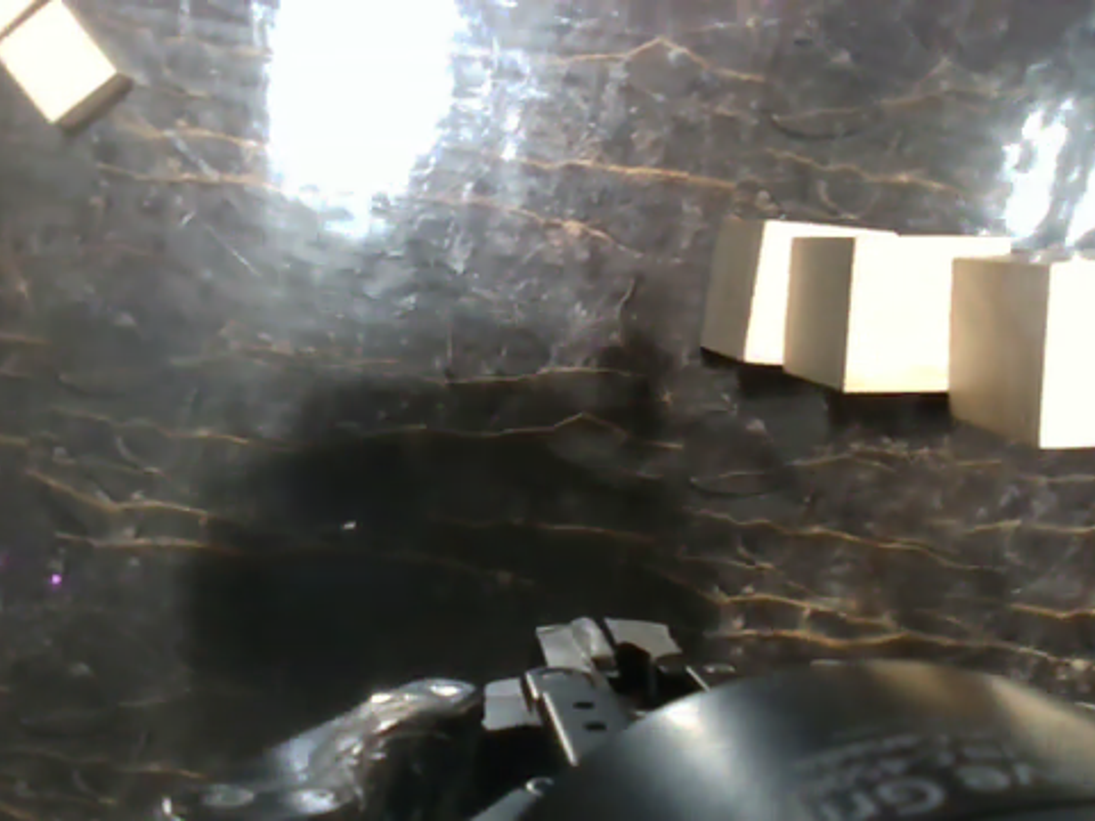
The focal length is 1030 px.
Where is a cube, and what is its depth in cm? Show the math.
Location: (868, 331)
Edge pixels: (894, 389), (897, 237)
Apparent size = sqrt((897 - 894)^2 + (389 - 237)^2) = 152 px
Physical size ≈ 4.7 cm
Depth = focal length * physical size / apparent size = 1030 * 4.7 / 152 = 31.8 cm
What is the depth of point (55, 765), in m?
0.439
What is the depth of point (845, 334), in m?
0.325
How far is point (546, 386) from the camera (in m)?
0.418
